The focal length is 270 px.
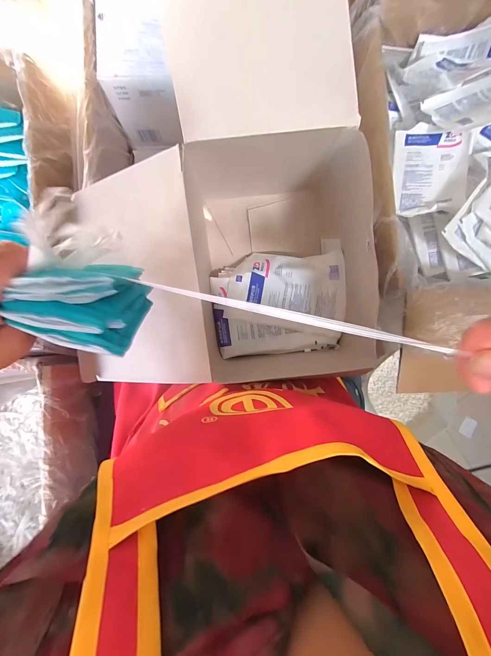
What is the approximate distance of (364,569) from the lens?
137 mm

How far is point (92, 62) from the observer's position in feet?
1.671

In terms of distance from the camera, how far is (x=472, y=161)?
1.652ft

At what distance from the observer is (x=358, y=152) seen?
297 millimetres

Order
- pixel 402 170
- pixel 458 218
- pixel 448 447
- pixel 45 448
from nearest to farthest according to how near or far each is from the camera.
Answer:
pixel 45 448 → pixel 458 218 → pixel 402 170 → pixel 448 447

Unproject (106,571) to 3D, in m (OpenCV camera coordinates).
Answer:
(-0.067, 0.117, 0.131)

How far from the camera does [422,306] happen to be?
46.4 centimetres

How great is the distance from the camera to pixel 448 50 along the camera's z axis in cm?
57.4

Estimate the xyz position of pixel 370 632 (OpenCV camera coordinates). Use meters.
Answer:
(0.050, 0.122, 0.110)

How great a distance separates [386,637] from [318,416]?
0.114 metres

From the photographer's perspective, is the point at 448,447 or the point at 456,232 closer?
the point at 456,232

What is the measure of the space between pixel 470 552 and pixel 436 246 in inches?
22.80

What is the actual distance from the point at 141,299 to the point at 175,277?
0.090 meters

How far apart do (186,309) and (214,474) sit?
0.628 feet

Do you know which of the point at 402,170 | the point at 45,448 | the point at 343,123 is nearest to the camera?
the point at 343,123

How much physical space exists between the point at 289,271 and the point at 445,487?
1.112ft

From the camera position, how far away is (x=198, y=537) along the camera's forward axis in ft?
0.500

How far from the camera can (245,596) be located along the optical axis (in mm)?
128

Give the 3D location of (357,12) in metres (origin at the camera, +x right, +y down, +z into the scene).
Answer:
(0.229, -0.646, 0.560)

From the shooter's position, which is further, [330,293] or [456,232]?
[456,232]

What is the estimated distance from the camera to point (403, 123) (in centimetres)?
56.7

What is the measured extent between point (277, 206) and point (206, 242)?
0.135 m

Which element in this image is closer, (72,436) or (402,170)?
(72,436)
